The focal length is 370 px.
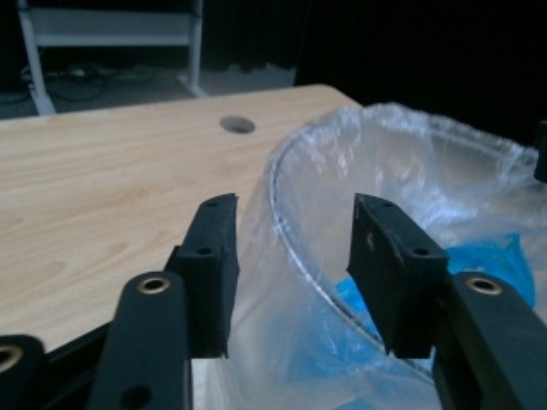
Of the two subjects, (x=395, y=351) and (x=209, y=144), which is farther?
(x=209, y=144)

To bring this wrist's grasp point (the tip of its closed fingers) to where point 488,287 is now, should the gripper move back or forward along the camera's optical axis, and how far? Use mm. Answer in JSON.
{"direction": "back", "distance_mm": 45}

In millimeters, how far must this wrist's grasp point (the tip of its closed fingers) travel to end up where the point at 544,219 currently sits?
167

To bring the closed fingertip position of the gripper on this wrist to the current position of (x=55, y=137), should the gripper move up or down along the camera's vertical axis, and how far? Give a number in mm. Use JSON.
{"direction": "up", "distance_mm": 83}

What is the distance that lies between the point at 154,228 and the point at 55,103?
1.678 m

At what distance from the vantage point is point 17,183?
13.22 inches

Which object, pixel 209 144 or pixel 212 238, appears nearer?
pixel 212 238

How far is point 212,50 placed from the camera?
2237 millimetres

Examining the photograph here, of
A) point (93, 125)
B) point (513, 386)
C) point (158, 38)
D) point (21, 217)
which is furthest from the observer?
point (158, 38)

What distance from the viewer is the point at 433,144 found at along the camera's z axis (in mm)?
218

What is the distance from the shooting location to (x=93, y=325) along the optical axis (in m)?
0.248

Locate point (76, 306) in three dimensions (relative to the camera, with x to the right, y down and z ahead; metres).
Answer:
(-0.140, 0.072, 0.256)

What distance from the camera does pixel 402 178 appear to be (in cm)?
22.1

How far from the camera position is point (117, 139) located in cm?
42.6

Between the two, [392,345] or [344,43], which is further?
[344,43]

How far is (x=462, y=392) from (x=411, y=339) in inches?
0.59

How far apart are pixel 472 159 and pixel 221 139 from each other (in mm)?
317

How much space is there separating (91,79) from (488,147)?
209.7 centimetres

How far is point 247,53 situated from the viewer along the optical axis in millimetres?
2387

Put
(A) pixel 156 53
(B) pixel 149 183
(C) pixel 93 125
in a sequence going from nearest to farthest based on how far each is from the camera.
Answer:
(B) pixel 149 183 < (C) pixel 93 125 < (A) pixel 156 53

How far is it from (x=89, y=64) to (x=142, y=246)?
6.624 ft

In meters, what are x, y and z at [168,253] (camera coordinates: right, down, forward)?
(-0.089, 0.041, 0.310)

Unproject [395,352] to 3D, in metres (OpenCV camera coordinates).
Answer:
(0.025, 0.031, 0.078)

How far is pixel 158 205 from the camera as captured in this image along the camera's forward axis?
1.158ft

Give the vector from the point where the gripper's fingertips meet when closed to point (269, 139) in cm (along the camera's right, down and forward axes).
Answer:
(-1.1, -9.5, 38.1)

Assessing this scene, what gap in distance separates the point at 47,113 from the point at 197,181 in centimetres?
148.8

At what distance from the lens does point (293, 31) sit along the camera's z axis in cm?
246.1
